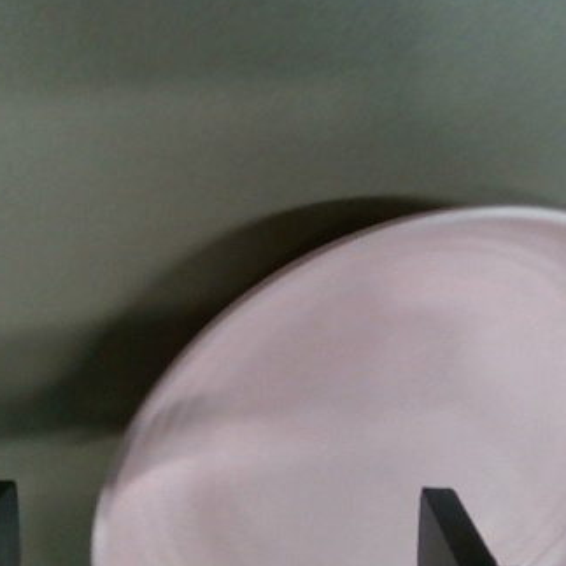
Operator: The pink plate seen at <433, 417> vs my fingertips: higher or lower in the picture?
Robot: Higher
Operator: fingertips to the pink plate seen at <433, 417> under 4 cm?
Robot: No
